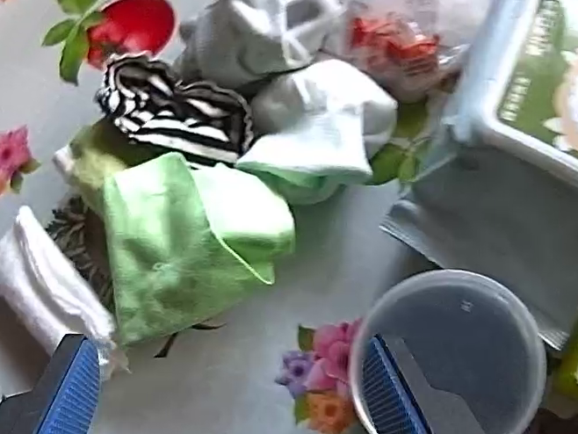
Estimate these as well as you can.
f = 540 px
How far do you reckon the light green cloth at (196, 238) is from the black-and-white striped cloth at (201, 119)?
A) 80 mm B) 125 mm C) 195 mm
A) 80 mm
Would a ruler show the light green cloth at (196, 238) as wider than 100 mm?
A) No B) Yes
A) No
Where along the depth axis is the black-and-white striped cloth at (201, 119), counting from the camera?
A) 110 mm B) 277 mm C) 70 mm D) 175 mm
B) 277 mm
